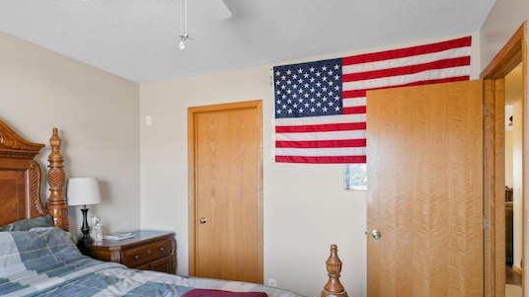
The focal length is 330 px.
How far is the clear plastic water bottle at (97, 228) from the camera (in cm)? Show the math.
Endpoints: (95, 216), (98, 244)
Actual size: about 25.9 cm
Size in the image = sqrt((98 - 95)^2 + (244 - 216)^2) = 28 px
Depth = focal length * actual size / size in the image = 330 * 25.9 / 28 = 305.2 cm
